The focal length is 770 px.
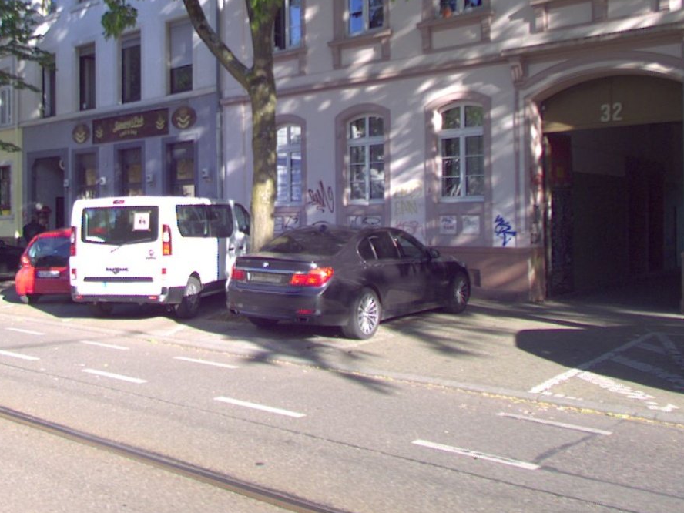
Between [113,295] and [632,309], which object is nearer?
[113,295]

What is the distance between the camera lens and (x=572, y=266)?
52.5ft

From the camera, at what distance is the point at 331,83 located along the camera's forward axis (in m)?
16.9

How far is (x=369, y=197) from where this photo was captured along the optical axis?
1669 cm

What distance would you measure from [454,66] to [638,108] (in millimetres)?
3285

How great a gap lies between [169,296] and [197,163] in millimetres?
8384

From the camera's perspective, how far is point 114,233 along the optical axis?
11846mm

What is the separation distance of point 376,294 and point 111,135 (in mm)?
13321

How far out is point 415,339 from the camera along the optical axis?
10.9 m

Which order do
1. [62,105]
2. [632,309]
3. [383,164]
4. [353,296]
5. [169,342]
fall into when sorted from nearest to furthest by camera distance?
1. [353,296]
2. [169,342]
3. [632,309]
4. [383,164]
5. [62,105]

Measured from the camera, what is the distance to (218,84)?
18.8 metres

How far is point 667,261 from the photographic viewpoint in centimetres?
2187

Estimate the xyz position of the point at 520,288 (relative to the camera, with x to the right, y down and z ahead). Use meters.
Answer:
(3.17, 0.54, 14.55)

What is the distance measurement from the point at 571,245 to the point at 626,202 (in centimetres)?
395

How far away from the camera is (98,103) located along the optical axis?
21.7 meters

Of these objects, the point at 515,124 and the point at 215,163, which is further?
the point at 215,163

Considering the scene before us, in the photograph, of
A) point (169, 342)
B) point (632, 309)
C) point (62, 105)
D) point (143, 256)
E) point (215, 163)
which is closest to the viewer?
point (169, 342)

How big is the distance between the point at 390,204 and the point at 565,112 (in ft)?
12.4

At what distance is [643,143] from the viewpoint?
795 inches

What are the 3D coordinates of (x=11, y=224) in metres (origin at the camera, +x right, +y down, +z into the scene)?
(-11.15, -1.03, 24.77)

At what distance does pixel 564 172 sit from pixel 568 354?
21.7ft

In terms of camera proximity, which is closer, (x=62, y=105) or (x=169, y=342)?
(x=169, y=342)

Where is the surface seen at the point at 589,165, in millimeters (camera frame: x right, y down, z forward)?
(5134, -1898, 16964)
